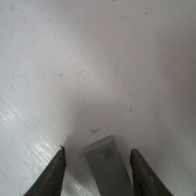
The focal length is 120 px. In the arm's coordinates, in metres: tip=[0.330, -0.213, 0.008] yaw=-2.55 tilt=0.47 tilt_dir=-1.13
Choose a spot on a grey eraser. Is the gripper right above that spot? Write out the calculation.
Grey eraser: at (107, 160)
Going straight down, the gripper lands at: (96, 154)
Gap right in the picture: about 0.006 m
Gap up in the picture: about 0.001 m
Picture right, in the arm's axes = (cos(yaw), sin(yaw)) = (cos(-2.55), sin(-2.55)) = (-0.830, -0.558)
Picture up, in the arm's axes = (-sin(yaw), cos(yaw)) = (0.558, -0.830)
Move = gap right * picture right + gap up * picture up = 0.006 * (-0.830, -0.558) + 0.001 * (0.558, -0.830) = (-0.004, -0.004) m
Goal = tip + move = (0.330, -0.213) + (-0.004, -0.004) = (0.326, -0.217) m
Length of the move = sqrt((-0.004)^2 + (-0.004)^2) = 0.006 m
Lined up (within 0.02 m)? 0.006 < 0.02, so yes
